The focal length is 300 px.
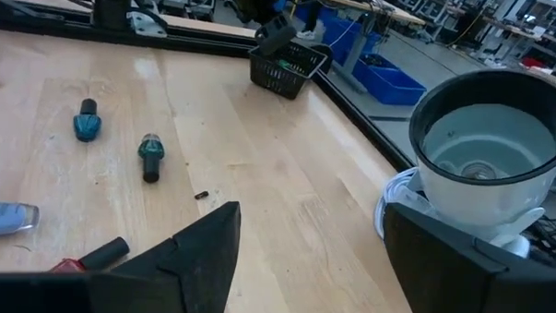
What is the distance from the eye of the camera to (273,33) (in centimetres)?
42.7

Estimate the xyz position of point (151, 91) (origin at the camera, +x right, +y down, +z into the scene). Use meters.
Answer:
(-0.178, -0.091, 0.422)

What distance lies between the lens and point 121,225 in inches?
9.96

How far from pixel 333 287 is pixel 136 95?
0.34 meters

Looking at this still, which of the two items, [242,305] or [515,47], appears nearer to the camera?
[242,305]

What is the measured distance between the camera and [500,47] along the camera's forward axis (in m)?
4.44

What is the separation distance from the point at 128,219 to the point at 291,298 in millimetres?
157

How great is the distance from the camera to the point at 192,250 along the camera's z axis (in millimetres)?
68

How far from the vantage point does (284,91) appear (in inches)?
20.20

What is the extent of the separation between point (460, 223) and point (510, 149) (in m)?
0.09

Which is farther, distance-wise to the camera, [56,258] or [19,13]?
[19,13]

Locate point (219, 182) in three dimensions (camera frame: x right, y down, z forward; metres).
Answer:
(-0.063, 0.028, 0.326)

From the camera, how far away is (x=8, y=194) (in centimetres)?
24.6

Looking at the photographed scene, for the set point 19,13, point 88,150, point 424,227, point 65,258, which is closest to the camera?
point 424,227

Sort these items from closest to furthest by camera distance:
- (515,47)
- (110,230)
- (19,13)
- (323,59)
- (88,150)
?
(110,230)
(88,150)
(19,13)
(323,59)
(515,47)

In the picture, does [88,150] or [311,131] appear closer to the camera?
[88,150]

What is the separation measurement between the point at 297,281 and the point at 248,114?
262mm

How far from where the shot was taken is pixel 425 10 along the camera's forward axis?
4.64 m

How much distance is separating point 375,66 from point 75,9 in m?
2.98

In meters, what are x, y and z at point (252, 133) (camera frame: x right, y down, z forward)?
(-0.036, -0.032, 0.416)

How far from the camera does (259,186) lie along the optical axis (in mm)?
337

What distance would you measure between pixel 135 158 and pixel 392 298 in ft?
0.96

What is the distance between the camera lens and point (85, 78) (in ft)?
1.31
